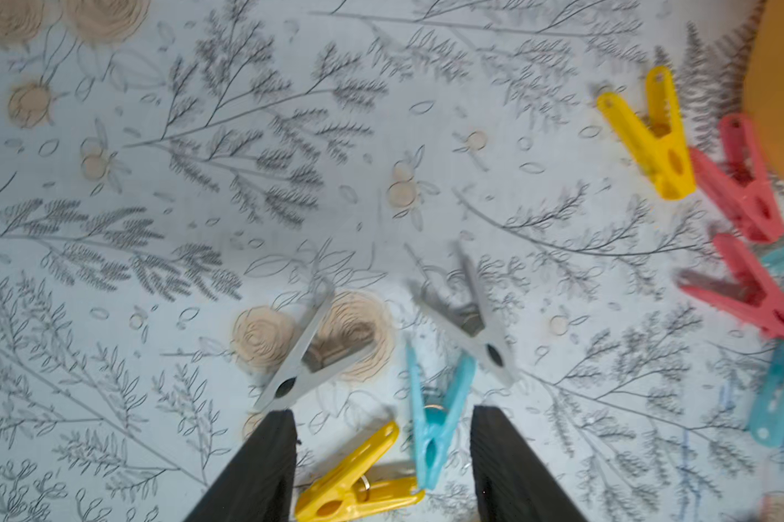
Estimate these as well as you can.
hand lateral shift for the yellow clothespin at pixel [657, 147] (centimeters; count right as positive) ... +12
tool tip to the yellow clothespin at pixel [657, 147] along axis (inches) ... 4
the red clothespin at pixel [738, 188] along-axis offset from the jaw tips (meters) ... 0.09
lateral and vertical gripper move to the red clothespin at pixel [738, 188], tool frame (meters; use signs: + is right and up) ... (+0.16, +0.02)
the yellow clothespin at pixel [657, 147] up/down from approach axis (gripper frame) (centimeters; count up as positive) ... +4
